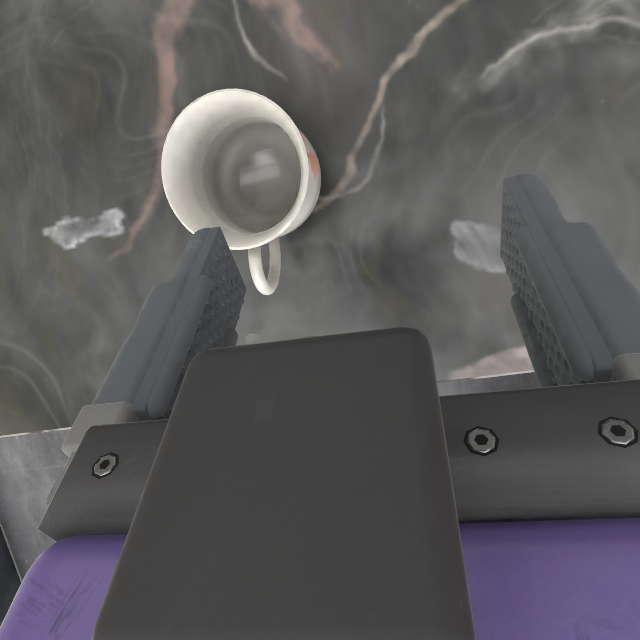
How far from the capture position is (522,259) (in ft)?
0.375

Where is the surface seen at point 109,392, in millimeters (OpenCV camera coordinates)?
(-48, 17, 106)

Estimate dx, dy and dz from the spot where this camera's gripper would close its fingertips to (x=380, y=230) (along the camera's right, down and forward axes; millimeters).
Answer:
(21, -25, 112)

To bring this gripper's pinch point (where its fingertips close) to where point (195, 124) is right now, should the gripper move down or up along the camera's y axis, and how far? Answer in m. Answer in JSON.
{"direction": "up", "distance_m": 0.063}

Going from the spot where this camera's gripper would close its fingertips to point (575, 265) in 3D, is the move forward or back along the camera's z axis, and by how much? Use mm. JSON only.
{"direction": "back", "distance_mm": 54}

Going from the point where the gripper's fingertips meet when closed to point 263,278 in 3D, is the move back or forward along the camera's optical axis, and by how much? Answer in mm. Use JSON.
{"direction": "forward", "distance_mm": 67}

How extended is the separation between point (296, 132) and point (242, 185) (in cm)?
7.9

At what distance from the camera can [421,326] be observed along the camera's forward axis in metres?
0.276

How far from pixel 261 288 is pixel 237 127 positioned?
0.303 ft

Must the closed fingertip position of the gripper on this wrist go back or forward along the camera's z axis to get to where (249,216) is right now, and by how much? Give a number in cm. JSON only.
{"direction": "forward", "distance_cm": 11.3}

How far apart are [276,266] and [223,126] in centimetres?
7.6

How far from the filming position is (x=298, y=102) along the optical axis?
0.259 meters

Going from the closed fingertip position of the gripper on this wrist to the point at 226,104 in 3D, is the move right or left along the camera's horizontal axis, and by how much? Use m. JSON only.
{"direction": "left", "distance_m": 0.055}

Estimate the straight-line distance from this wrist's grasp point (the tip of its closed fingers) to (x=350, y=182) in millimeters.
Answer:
120

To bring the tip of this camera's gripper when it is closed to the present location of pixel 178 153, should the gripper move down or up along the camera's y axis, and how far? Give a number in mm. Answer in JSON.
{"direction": "up", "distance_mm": 51}

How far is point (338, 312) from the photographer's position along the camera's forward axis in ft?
0.926

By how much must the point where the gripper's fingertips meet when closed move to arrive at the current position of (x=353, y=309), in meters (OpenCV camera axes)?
(0.007, 0.021, 0.125)

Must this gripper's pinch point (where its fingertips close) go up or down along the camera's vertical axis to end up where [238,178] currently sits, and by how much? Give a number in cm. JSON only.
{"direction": "up", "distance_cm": 5.5}

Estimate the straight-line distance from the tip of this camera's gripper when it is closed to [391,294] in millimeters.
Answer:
123

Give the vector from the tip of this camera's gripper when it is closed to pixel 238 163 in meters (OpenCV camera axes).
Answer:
(-0.060, -0.062, 0.109)
